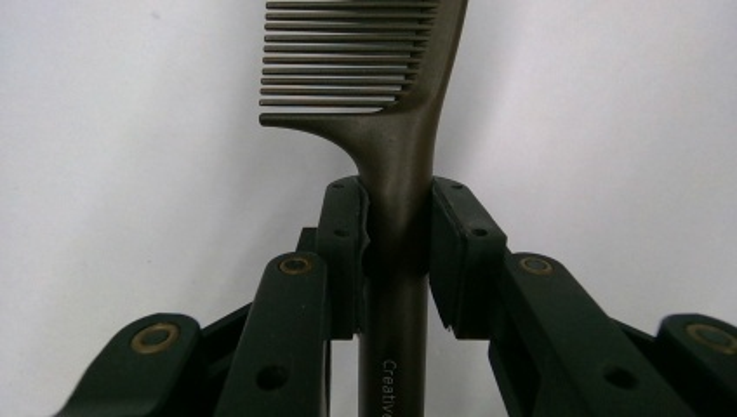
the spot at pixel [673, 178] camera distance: 6 in
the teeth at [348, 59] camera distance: 4 in
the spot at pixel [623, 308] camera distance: 6 in
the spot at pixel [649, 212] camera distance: 6 in
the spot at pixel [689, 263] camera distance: 6 in
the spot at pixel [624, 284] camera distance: 6 in
